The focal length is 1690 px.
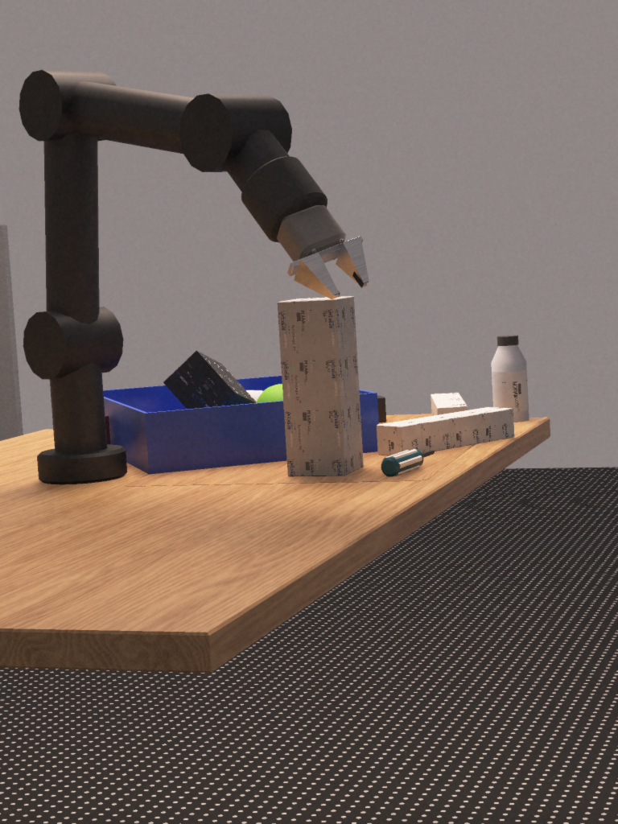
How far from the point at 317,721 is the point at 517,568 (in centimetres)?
153.7

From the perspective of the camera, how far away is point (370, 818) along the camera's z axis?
9.171 ft

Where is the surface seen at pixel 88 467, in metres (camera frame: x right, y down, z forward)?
(-0.262, 0.066, 2.005)

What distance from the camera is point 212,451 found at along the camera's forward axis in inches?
81.80

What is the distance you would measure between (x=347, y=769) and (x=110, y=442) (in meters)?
1.044

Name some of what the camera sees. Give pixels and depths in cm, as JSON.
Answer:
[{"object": "bottle", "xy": [510, 378], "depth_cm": 237.3}]

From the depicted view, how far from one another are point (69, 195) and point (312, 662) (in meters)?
2.072

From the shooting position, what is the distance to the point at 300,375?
1942 millimetres

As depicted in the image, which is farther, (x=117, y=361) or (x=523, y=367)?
(x=523, y=367)

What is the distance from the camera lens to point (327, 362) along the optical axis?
75.99 inches

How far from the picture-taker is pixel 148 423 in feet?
6.729

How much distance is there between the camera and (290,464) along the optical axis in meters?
1.958

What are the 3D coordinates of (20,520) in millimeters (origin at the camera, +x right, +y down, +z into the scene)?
(-300, 113, 1756)

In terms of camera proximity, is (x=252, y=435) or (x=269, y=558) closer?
(x=269, y=558)

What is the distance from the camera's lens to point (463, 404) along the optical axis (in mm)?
2289

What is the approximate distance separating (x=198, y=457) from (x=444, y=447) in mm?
311

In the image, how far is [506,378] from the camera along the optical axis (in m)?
2.373

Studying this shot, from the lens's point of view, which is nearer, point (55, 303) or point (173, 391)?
point (55, 303)
